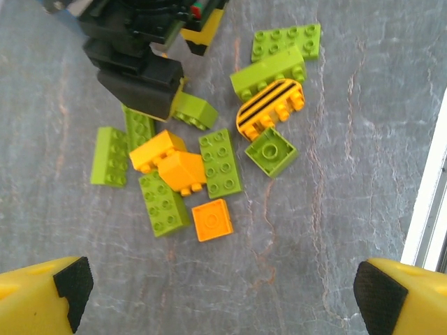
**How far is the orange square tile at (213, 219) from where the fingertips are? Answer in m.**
about 0.159 m

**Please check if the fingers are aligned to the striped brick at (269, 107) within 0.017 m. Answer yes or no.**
no

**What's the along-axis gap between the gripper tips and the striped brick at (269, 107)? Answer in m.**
about 0.161 m

